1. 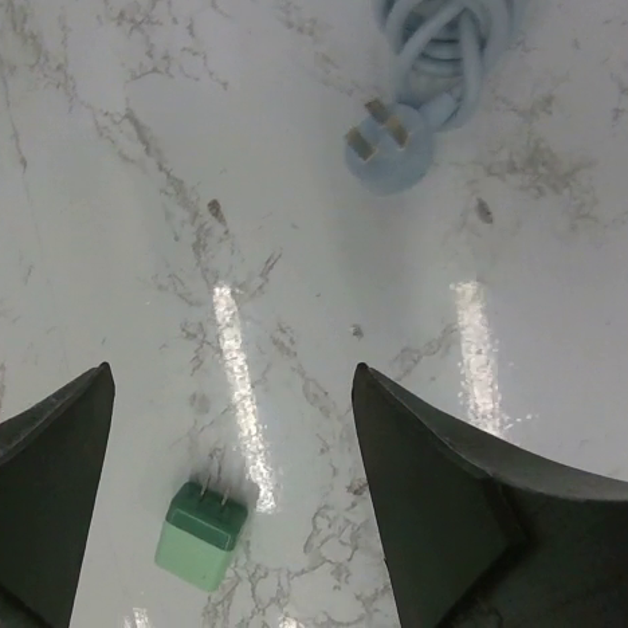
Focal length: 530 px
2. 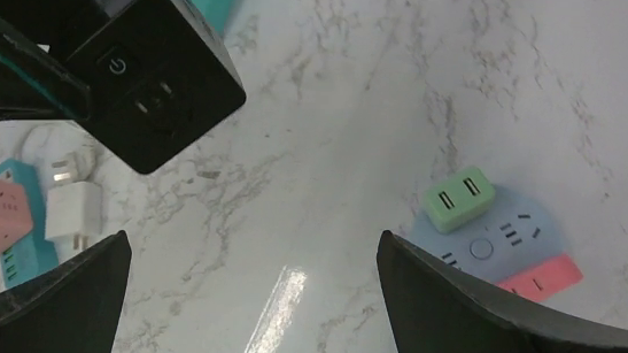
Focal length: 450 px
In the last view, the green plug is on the right.
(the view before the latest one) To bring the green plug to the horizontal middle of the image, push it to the right.
